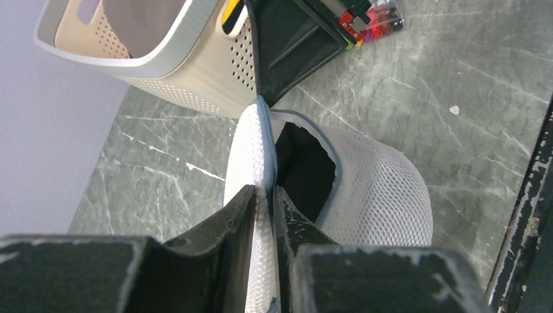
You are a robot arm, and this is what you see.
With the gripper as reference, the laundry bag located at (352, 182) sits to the right.
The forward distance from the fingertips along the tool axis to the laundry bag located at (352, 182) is 0.027 metres.
